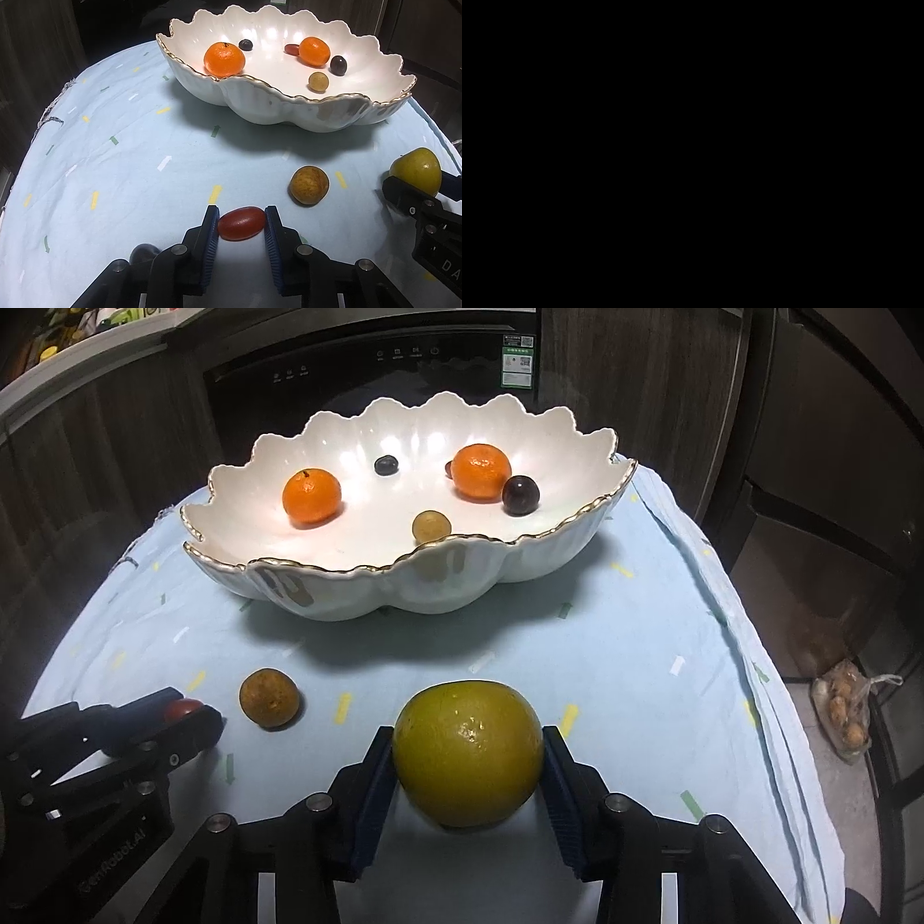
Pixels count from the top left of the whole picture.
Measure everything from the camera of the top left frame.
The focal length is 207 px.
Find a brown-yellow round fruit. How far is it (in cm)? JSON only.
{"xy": [309, 185], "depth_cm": 12.2}
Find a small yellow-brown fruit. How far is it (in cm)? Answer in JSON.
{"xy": [318, 81], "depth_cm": 19.8}
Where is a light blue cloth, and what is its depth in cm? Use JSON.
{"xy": [110, 173], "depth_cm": 14.3}
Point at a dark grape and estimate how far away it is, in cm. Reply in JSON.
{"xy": [143, 251], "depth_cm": 8.8}
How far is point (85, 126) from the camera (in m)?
0.177
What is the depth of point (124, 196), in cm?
13.2
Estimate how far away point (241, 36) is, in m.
0.275
